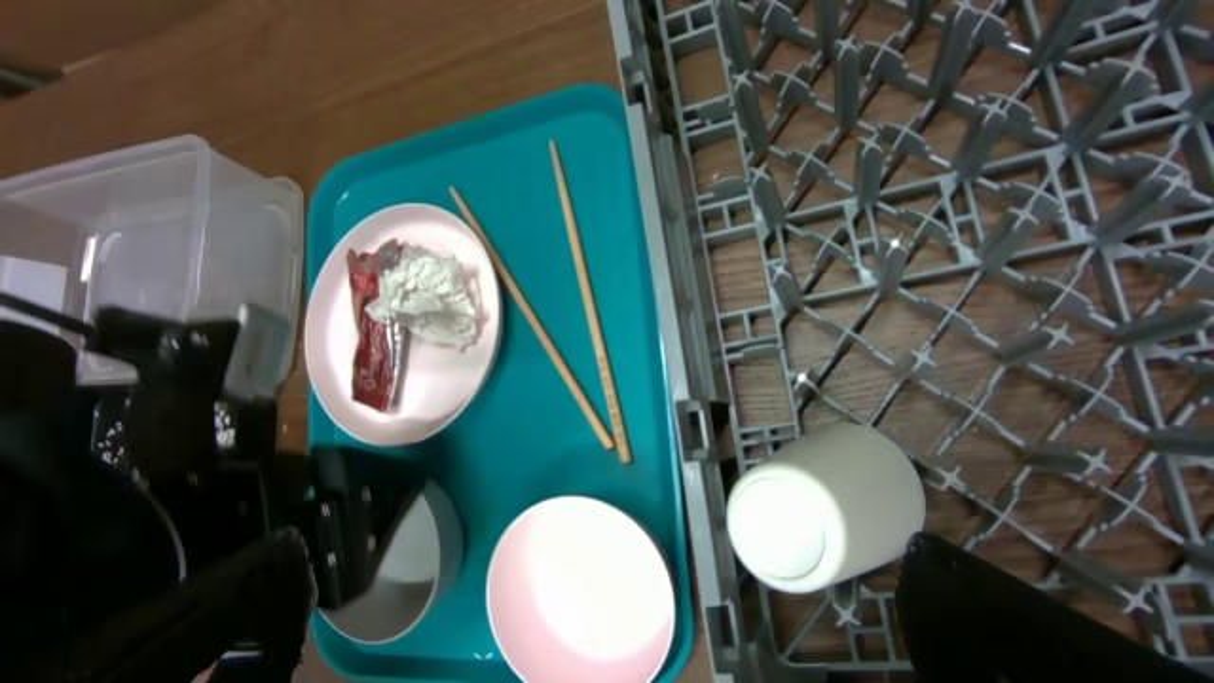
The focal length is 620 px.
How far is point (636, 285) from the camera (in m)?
0.422
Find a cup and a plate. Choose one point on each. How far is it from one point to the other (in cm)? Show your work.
Cup: at (824, 515), depth ≈ 25.5 cm
Plate: at (444, 376), depth ≈ 46.4 cm
Gap in the image plane ≈ 21.5 cm
Depth gap = 46.4 − 25.5 = 20.9 cm
Distance = √(gap in the image plane² + depth gap²) = √(21.5² + 20.9²) = 30.0 cm
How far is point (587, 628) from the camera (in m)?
0.390
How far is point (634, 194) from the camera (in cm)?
43.1
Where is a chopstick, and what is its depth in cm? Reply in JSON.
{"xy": [499, 264], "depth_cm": 46.0}
